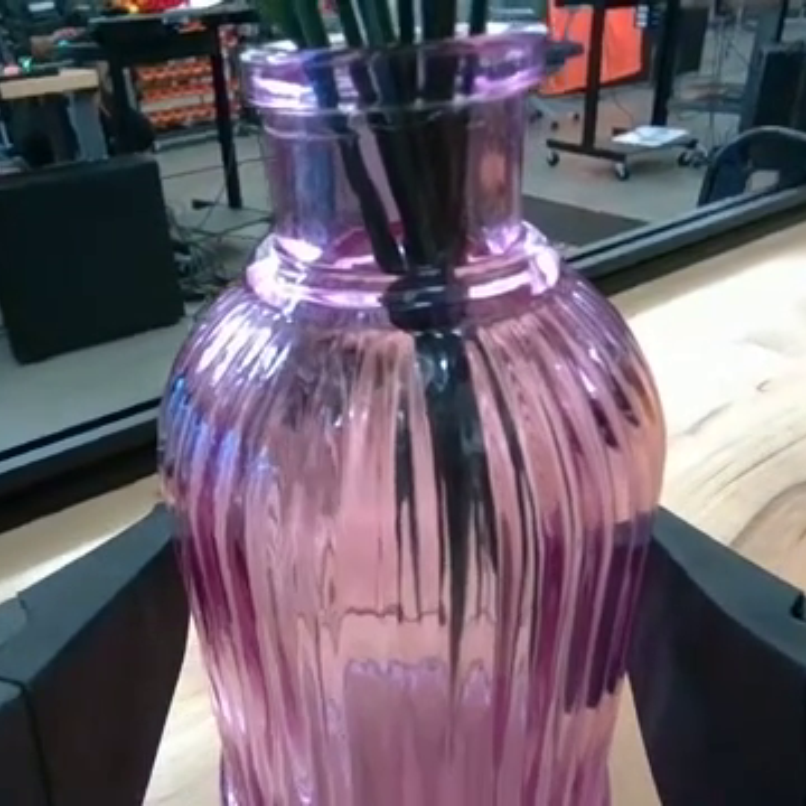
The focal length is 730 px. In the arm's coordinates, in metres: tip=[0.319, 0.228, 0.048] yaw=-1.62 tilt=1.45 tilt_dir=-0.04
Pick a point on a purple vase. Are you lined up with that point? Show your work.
Purple vase: pixel (415, 439)
Going straight down, the gripper lands at: (388, 790)
Gap right in the picture: about 0.001 m
Gap up in the picture: about -0.028 m, ignoring height (the point only appears above the landing spot because of the viewpoint)
Picture right, in the arm's axes = (cos(yaw), sin(yaw)) = (cos(-1.62), sin(-1.62)) = (-0.049, -0.999)
Picture up, in the arm's axes = (-sin(yaw), cos(yaw)) = (0.999, -0.049)
Move = gap right * picture right + gap up * picture up = 0.001 * (-0.049, -0.999) + (-0.028) * (0.999, -0.049) = (-0.028, 0.000) m
New position = tip + move = (0.319, 0.228) + (-0.028, 0.000) = (0.291, 0.228) m
Distance to move = sqrt((-0.028)^2 + 0.000^2) = 0.028 m
Lined up (within 0.02 m)? 0.028 >= 0.02, so no
